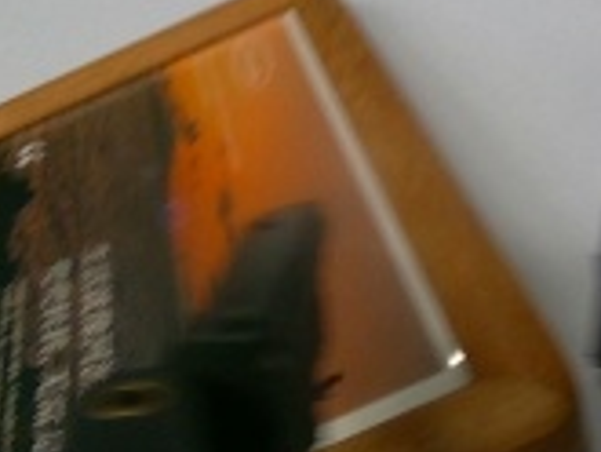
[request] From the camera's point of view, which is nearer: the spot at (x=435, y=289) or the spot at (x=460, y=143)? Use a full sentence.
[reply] Measured from the camera, the closer of the spot at (x=435, y=289) and the spot at (x=460, y=143) is the spot at (x=435, y=289).
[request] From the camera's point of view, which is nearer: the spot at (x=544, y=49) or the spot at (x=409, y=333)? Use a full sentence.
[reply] Measured from the camera, the closer of the spot at (x=544, y=49) and the spot at (x=409, y=333) is the spot at (x=409, y=333).
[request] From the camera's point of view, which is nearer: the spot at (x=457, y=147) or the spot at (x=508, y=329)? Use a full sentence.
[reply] Measured from the camera, the closer of the spot at (x=457, y=147) and the spot at (x=508, y=329) is the spot at (x=508, y=329).
